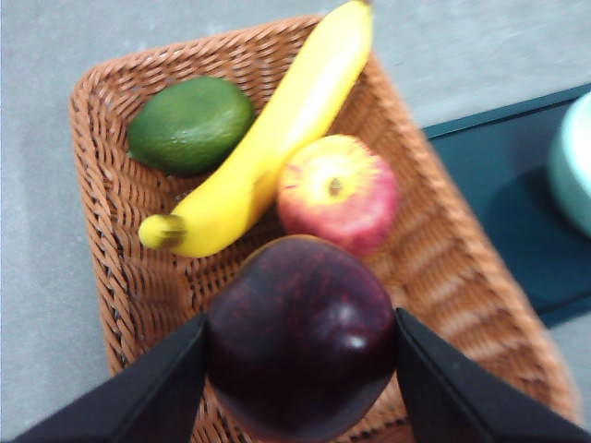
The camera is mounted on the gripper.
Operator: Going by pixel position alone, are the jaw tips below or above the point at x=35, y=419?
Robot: In the shot, the jaw tips are above the point at x=35, y=419.
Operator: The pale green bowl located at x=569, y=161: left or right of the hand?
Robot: Right, that's it.
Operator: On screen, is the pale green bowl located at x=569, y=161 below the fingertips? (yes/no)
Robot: No.
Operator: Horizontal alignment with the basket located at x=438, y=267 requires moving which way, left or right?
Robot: Pretty sure it's right.
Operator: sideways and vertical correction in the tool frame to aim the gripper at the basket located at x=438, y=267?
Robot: Go 3.0 in right and 1.4 in down.
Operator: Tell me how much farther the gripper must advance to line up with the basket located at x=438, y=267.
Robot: Close to 4.3 in.
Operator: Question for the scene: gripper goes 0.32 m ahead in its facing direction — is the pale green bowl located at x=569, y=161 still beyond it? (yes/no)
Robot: no
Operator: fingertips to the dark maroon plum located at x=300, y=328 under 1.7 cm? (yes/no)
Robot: no
